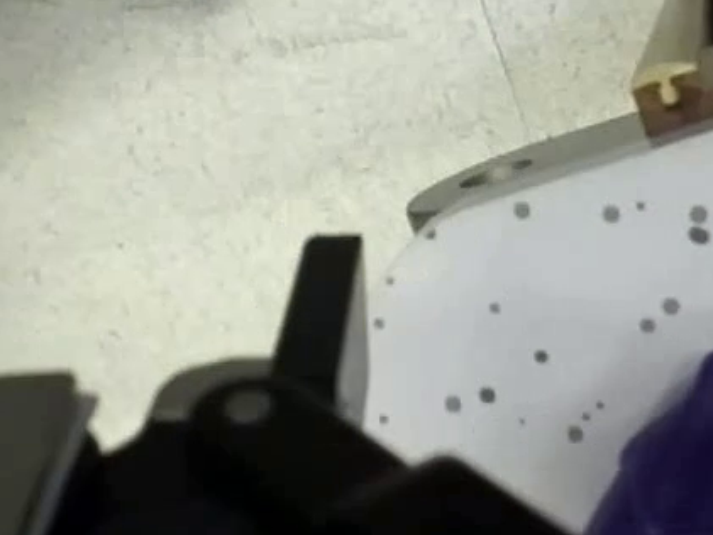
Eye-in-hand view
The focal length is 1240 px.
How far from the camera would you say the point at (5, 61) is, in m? Roughly 0.834 m.
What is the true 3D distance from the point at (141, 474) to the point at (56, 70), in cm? Looks like 74.6 cm.
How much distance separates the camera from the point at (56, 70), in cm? Approximately 82.5 cm.
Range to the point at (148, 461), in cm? Roughly 11.5 cm.
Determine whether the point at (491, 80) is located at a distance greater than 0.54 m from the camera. yes
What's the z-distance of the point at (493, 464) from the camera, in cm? Maybe 22.3 cm.
